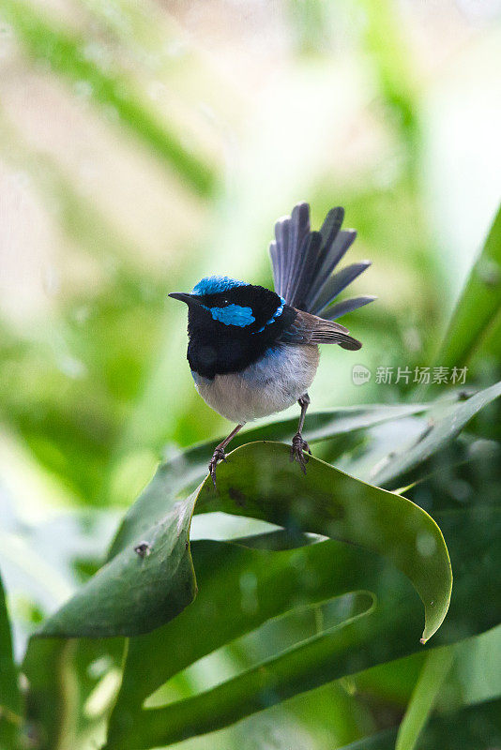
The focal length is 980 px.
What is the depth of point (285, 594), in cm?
39.1
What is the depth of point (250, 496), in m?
0.346
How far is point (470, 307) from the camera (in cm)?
43.0
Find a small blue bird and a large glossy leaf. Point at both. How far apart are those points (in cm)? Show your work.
Small blue bird: pixel (273, 327), depth ≈ 35.3 cm
Large glossy leaf: pixel (269, 502), depth ≈ 34.6 cm
Gap across the image ≈ 6.2 cm
Depth gap = 35.3 − 34.6 = 0.7 cm
Distance = √(gap across the image² + depth gap²) = √(6.2² + 0.7²) = 6.2 cm
